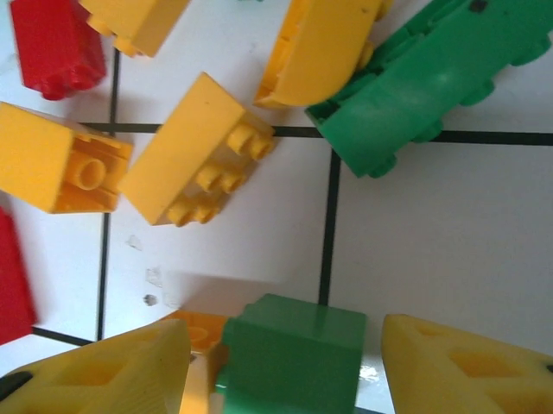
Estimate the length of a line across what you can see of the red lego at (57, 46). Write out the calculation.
Actual size ~ 3.4 cm
Endpoints: (18, 53), (99, 39)
Size in pixels = sqrt((99 - 18)**2 + (53 - 39)**2) = 82 px
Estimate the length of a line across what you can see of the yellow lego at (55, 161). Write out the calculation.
Actual size ~ 3.1 cm
Endpoints: (41, 209), (66, 126)
Size in pixels = sqrt((66 - 41)**2 + (209 - 126)**2) = 87 px
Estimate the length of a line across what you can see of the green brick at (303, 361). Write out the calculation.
Actual size ~ 3.6 cm
Endpoints: (230, 352), (358, 368)
Size in pixels = sqrt((358 - 230)**2 + (368 - 352)**2) = 129 px
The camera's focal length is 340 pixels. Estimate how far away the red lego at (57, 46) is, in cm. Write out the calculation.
Depth = focal length * actual size / size in pixels = 340 * 3.4 / 82 = 14.1 cm
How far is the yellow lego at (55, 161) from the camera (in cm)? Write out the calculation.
Depth = focal length * actual size / size in pixels = 340 * 3.1 / 87 = 12.1 cm
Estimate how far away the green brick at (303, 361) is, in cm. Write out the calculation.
Depth = focal length * actual size / size in pixels = 340 * 3.6 / 129 = 9.5 cm
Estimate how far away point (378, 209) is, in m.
0.119
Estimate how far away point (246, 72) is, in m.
0.132
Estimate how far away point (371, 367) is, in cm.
12.0
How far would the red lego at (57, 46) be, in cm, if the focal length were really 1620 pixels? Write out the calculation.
Depth = focal length * actual size / size in pixels = 1620 * 3.4 / 82 = 67.2 cm
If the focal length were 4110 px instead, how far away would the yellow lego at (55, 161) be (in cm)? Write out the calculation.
Depth = focal length * actual size / size in pixels = 4110 * 3.1 / 87 = 146.4 cm
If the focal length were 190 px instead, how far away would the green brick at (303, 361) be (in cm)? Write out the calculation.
Depth = focal length * actual size / size in pixels = 190 * 3.6 / 129 = 5.3 cm
